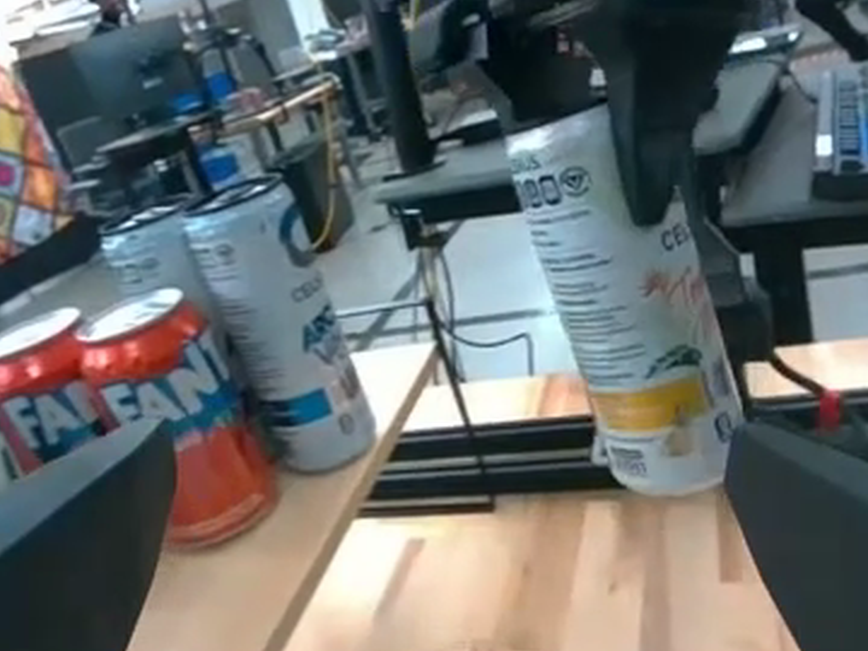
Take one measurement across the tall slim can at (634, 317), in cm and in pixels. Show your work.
True size ≈ 15.1 cm
Edge pixels: (575, 114), (685, 492)
Size in the image = √((685 - 575)² + (492 - 114)²) = 394 px
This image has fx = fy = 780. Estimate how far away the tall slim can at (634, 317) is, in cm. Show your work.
Depth = focal length × true size / size in the image = 780 × 15.1 / 394 = 29.9 cm
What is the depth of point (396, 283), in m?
3.650
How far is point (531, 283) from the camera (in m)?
3.041
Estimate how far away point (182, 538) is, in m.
0.390
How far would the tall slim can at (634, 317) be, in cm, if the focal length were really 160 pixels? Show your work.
Depth = focal length × true size / size in the image = 160 × 15.1 / 394 = 6.1 cm
